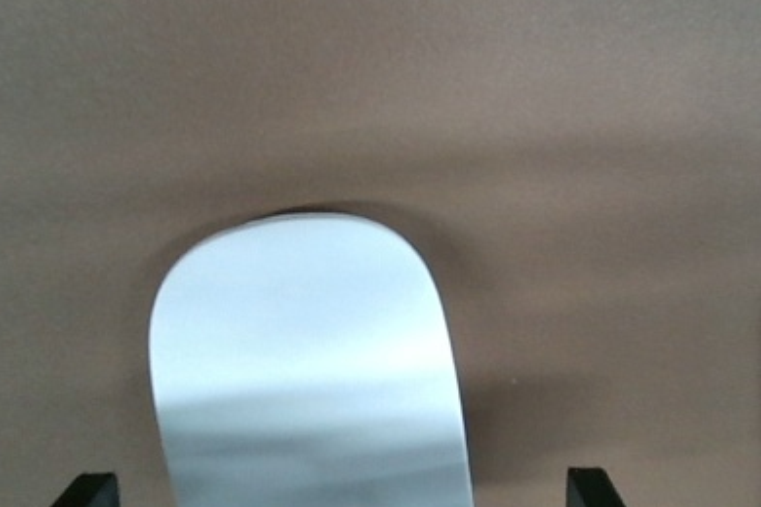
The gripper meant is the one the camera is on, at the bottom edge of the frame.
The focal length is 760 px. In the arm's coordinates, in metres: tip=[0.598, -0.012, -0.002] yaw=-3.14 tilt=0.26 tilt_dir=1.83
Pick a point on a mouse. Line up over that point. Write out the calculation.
Mouse: pixel (315, 406)
Where the gripper would land: (346, 485)
Offset right in the picture ≈ -0.005 m
Offset up in the picture ≈ 0.025 m
Picture right, in the arm's axes = (cos(yaw), sin(yaw)) = (cos(-3.14), sin(-3.14)) = (-1.000, -0.002)
Picture up, in the arm's axes = (-sin(yaw), cos(yaw)) = (0.002, -1.000)
Move = offset right × picture right + offset up × picture up = -0.005 × (-1.000, -0.002) + 0.025 × (0.002, -1.000) = (0.005, -0.025) m
Goal = tip + move = (0.598, -0.012) + (0.005, -0.025) = (0.603, -0.037) m
Distance to move = √(0.005² + (-0.025)²) = 0.025 m
Already lined up (within 0.02 m)? 0.025 ≥ 0.02, so no
